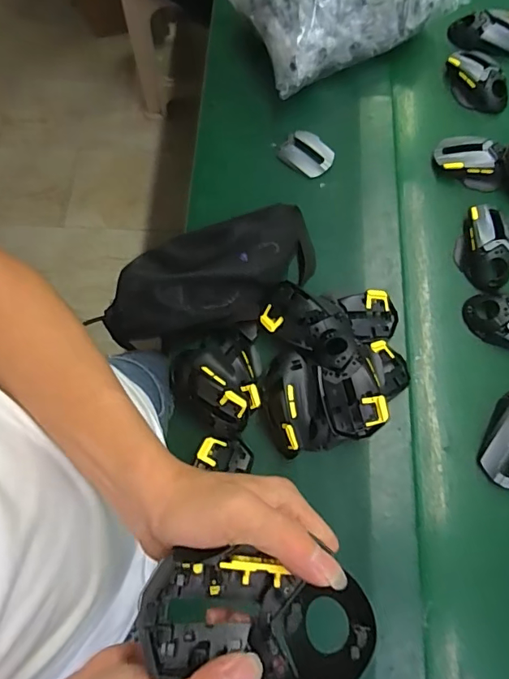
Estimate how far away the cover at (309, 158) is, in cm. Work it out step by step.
Opposite edges: (286, 139), (328, 170)
Real size ≈ 7.7 cm
Apparent size = √((328 - 286)² + (170 - 139)²) = 52 px
Focal length ≈ 480 px
Distance from the camera = focal length · real size / apparent size = 480 · 7.7 / 52 = 71.1 cm
